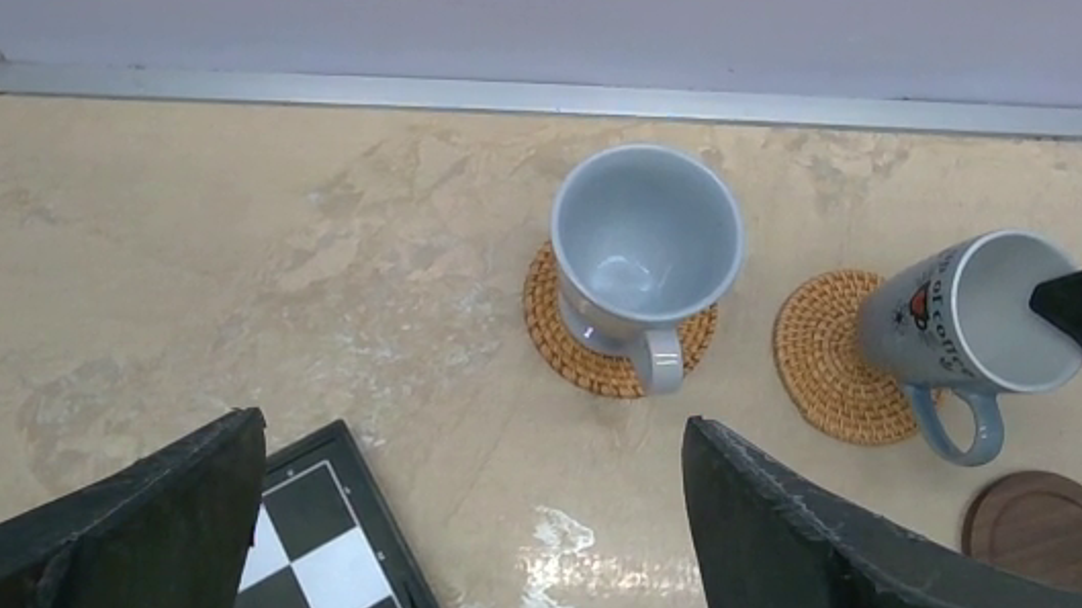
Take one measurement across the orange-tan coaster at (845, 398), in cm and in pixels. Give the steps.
True size ~ 9.5 cm
Edges: (819, 277), (857, 442)
Size in the image = sqrt((857 - 819)**2 + (442 - 277)**2) = 169 px
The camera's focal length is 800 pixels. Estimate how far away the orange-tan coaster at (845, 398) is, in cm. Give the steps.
Depth = focal length * true size / size in the image = 800 * 9.5 / 169 = 45.0 cm
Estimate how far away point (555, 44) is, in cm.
49.0
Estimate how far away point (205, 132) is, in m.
0.476
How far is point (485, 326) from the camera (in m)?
0.441
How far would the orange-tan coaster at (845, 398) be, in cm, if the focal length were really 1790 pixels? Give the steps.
Depth = focal length * true size / size in the image = 1790 * 9.5 / 169 = 100.6 cm
